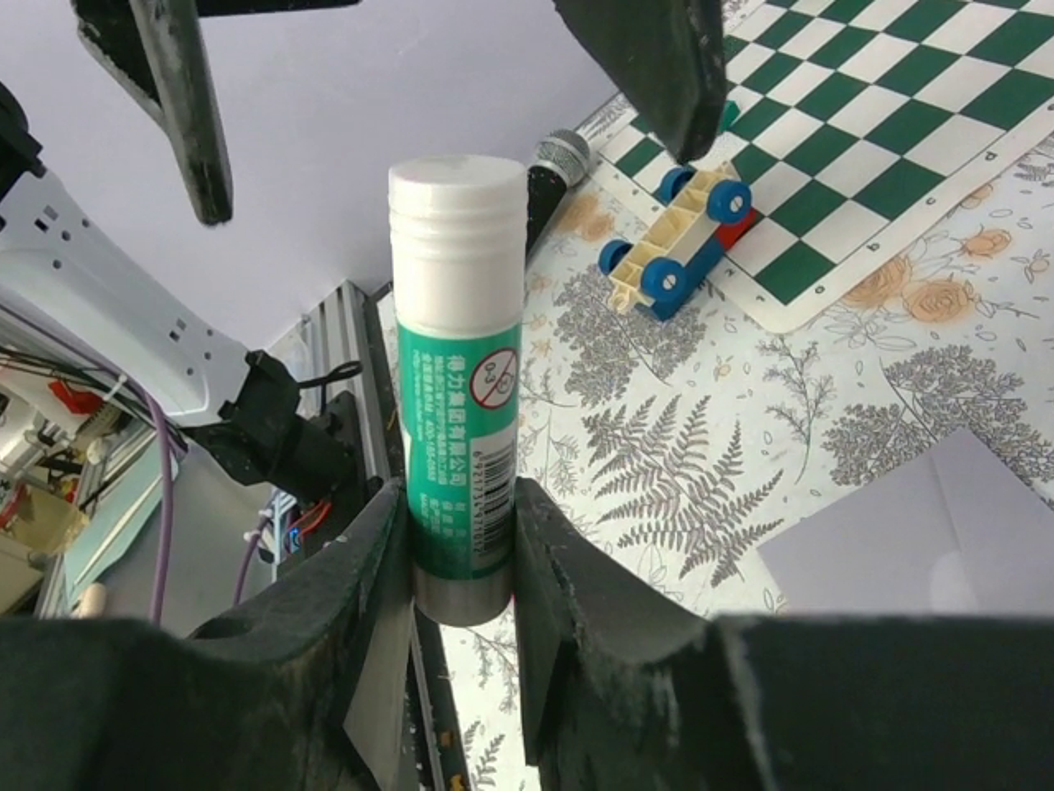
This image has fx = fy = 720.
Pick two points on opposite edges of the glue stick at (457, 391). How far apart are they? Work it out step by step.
Physical size ≈ 1.8 cm
Edge pixels: (401, 391), (516, 391)
Size in pixels = 516 − 401 = 115 px
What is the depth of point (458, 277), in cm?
9.8
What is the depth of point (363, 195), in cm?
79.9
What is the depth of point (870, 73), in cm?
48.6
